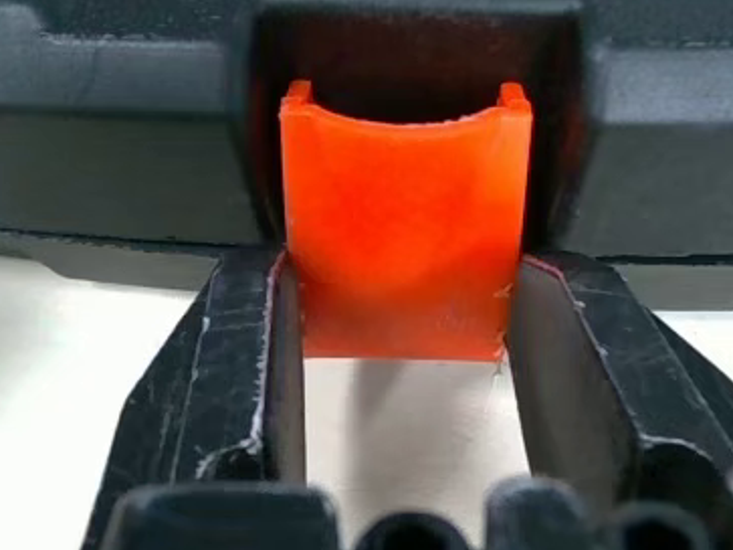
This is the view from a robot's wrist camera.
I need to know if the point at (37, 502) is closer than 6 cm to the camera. Nope.
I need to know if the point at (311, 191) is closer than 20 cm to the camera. Yep.
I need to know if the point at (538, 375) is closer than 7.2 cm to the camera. Nope.
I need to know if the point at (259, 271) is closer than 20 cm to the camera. Yep.
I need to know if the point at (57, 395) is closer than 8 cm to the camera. Nope.
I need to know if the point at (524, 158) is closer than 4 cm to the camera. Nope.
